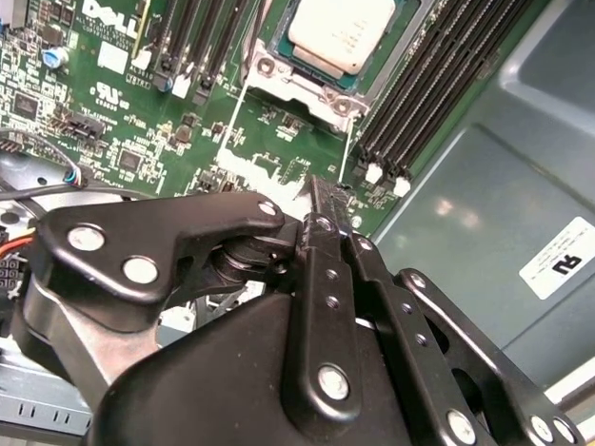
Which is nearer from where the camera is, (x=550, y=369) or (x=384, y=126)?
(x=550, y=369)

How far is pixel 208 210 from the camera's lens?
9.8 cm

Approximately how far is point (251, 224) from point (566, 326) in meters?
0.111

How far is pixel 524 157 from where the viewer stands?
6.70 inches

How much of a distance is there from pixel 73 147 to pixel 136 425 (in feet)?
0.690

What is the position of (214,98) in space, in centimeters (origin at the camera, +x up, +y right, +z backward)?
(6.8, -4.5, -20.5)

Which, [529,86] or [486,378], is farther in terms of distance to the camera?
[529,86]

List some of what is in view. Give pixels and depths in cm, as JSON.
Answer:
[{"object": "cpu", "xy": [338, 28], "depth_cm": 18.2}]

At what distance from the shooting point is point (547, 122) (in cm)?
16.5

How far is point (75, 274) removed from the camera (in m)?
0.063

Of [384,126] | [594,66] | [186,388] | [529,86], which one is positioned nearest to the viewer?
[186,388]

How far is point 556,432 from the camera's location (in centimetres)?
8.2

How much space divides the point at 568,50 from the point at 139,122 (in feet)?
0.721

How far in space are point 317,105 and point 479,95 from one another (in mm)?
94

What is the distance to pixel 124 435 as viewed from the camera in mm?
47

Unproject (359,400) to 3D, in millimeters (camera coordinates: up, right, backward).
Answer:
(-30, 10, -63)

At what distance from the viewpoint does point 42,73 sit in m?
0.192

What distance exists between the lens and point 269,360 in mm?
70
